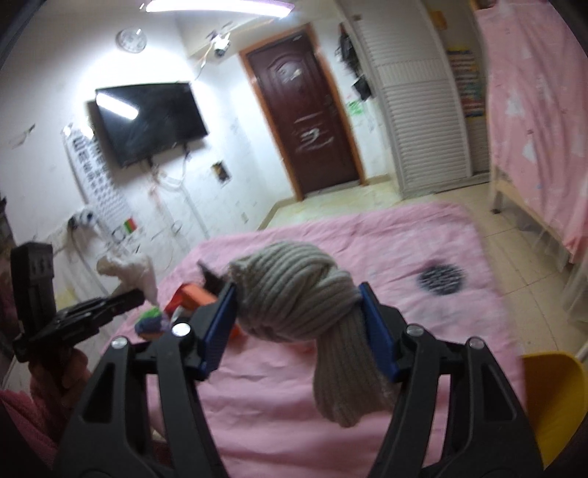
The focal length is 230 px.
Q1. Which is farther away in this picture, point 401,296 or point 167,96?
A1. point 167,96

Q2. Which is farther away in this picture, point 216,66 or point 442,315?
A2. point 216,66

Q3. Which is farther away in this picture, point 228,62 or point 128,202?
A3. point 228,62

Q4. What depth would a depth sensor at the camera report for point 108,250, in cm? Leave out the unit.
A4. 83.9

